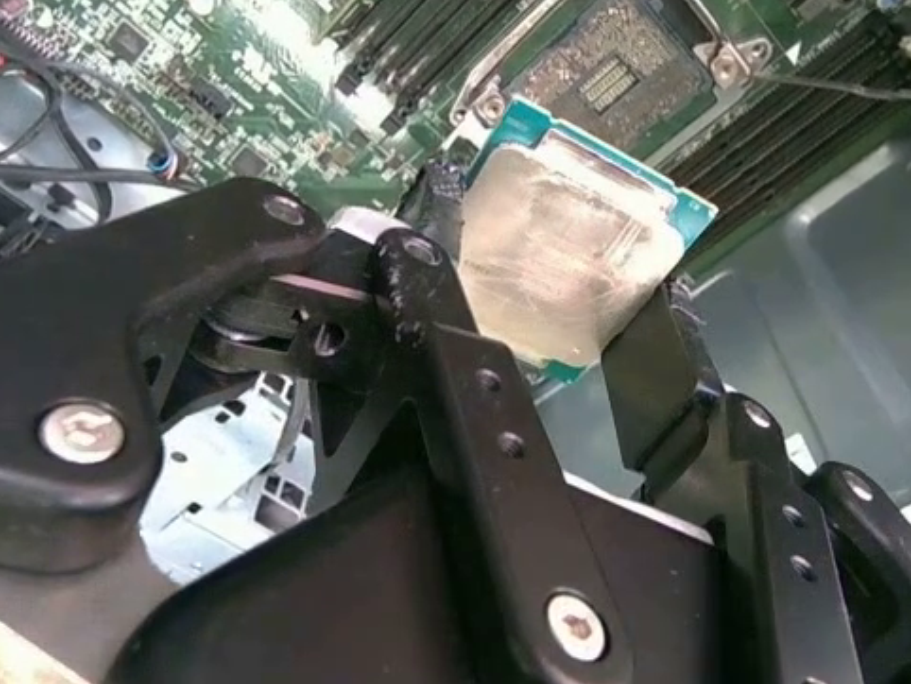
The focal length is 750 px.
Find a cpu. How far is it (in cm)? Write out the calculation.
Pixel: (564, 252)
Endpoints: (465, 187), (644, 300)
Span in pixels = √((644 − 465)² + (300 − 187)²) = 212 px
True span ≈ 4.2 cm
Depth = focal length × true span / span in pixels = 750 × 4.2 / 212 = 14.9 cm
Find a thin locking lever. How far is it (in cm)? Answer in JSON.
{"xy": [843, 84], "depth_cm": 26.8}
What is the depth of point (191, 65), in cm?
27.1
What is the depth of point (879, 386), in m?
0.223
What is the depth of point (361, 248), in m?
0.116
